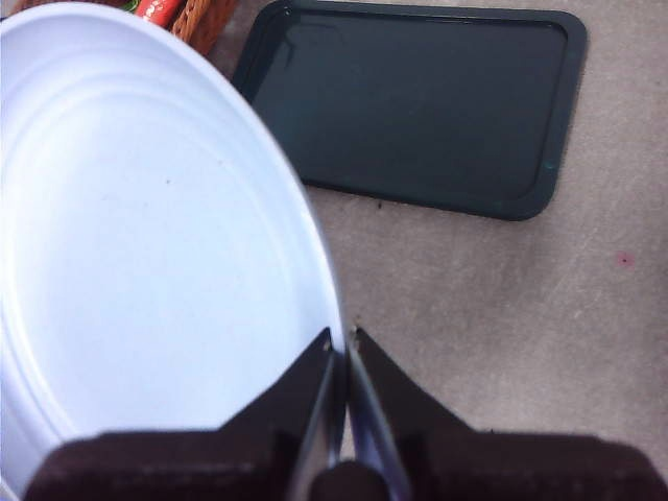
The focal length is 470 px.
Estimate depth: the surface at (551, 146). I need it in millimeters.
316

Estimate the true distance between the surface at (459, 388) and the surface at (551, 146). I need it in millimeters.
171

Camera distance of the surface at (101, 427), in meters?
0.191

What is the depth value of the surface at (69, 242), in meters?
0.180

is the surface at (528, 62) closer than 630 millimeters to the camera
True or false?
True.

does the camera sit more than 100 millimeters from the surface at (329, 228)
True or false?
True.

